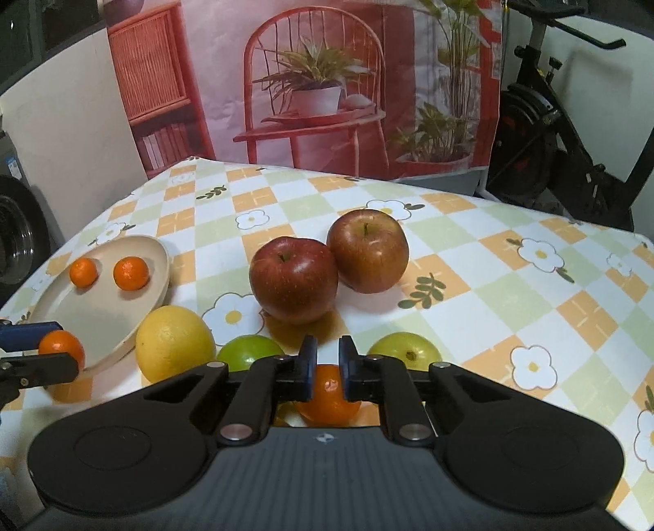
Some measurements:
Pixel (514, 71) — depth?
Roughly 0.837 m.
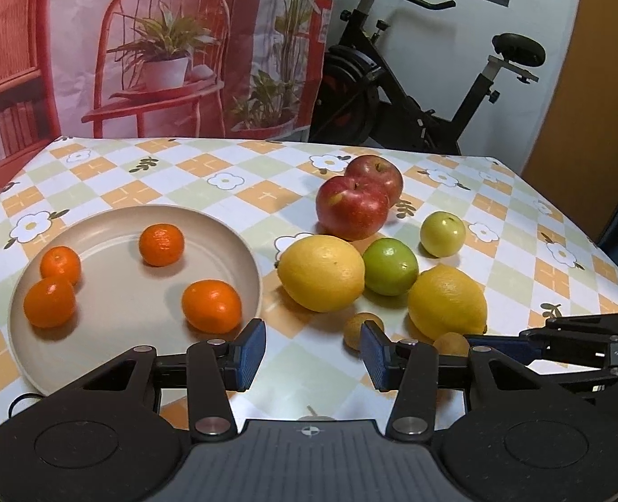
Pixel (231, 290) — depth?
Roughly 0.209 m.
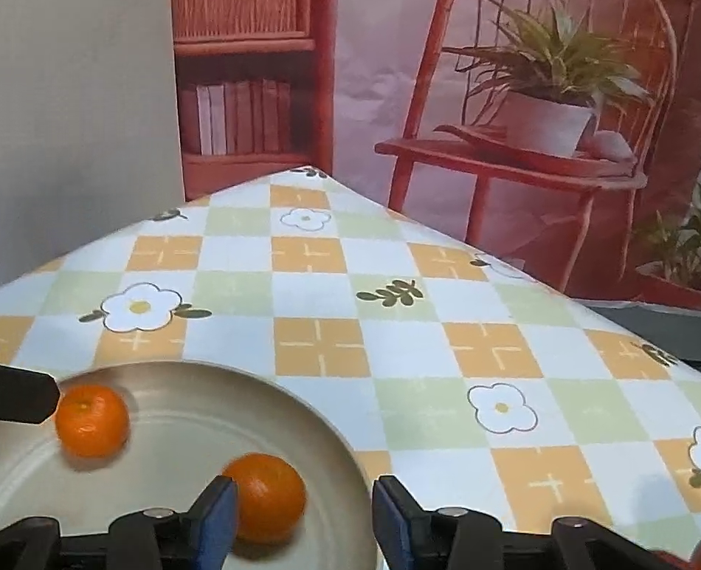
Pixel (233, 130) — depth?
Roughly 0.719 m.
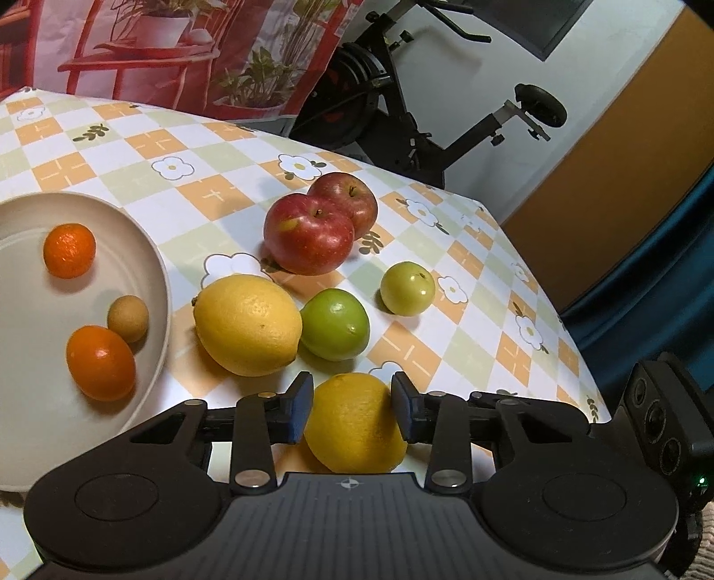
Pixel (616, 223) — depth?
Roughly 0.659 m.
